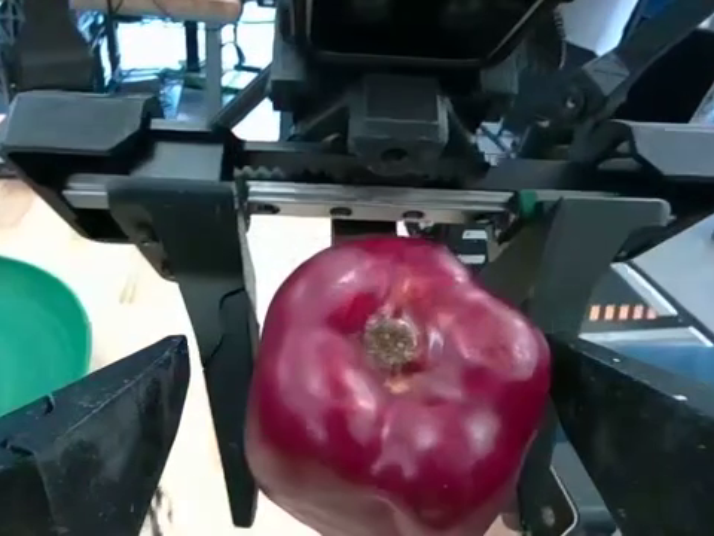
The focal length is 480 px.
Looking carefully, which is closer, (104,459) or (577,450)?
(104,459)

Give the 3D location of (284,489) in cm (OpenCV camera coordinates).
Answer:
(-1.4, 4.3, 9.1)

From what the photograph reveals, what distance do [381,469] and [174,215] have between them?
0.218ft

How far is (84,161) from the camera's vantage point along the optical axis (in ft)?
0.34

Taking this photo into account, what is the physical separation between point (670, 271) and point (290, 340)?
262.9 cm

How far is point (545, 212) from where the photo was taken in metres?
0.12

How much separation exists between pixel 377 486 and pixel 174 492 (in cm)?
23.3

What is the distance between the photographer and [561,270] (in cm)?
11.9

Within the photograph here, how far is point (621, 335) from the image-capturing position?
6.010 feet

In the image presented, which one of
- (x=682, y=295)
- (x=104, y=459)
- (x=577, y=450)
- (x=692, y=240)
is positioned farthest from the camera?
(x=692, y=240)

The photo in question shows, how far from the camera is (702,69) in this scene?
2574mm

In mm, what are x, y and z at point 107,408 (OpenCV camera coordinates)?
(-38, 21, 70)

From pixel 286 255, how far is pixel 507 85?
359 mm

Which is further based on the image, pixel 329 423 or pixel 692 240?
pixel 692 240

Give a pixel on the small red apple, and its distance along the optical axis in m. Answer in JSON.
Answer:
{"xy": [396, 386], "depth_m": 0.084}

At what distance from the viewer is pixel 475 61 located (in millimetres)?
113

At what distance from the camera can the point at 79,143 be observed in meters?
0.10

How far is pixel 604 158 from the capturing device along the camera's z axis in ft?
0.43
